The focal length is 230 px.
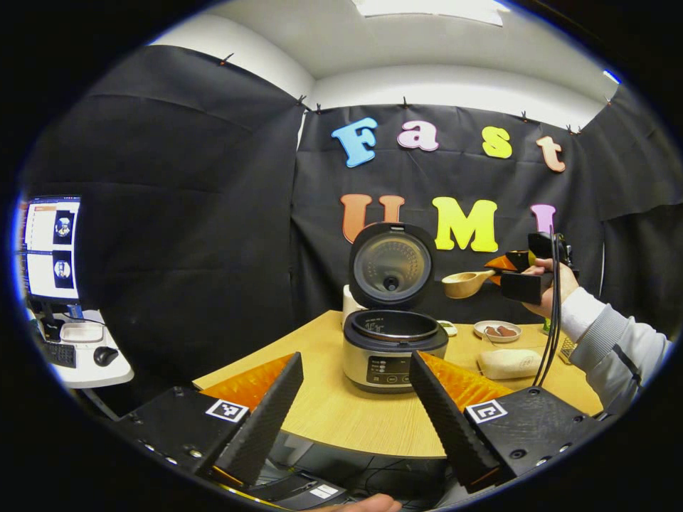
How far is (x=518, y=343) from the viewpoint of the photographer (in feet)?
1.728

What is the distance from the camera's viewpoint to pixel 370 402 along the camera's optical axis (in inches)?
13.66

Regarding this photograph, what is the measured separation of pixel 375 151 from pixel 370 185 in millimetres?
230

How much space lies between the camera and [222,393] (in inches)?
3.28

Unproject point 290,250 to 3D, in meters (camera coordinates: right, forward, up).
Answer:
(-0.256, 1.120, 0.030)

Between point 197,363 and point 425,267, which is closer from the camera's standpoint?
point 425,267

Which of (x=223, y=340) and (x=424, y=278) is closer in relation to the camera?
(x=424, y=278)

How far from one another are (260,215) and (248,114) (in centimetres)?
58.2

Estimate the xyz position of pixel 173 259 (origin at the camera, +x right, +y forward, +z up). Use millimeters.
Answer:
(-613, 657, -15)

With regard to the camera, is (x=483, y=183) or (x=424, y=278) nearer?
(x=424, y=278)

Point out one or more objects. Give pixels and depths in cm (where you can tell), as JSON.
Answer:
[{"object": "wooden spoon", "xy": [466, 284]}, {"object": "metal holder", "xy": [569, 346]}, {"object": "rice cooker", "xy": [395, 350], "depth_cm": 35.1}, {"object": "wooden table", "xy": [344, 416], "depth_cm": 30.3}, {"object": "monitor", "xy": [49, 249]}, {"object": "side table", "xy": [88, 348]}]

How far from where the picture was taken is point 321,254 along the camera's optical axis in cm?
107.0

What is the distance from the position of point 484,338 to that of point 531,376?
301mm

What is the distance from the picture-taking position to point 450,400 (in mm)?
77

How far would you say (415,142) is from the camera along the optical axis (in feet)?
3.298

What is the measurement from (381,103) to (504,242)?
1163mm

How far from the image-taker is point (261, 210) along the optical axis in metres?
0.979

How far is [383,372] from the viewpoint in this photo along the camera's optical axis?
35.3 centimetres
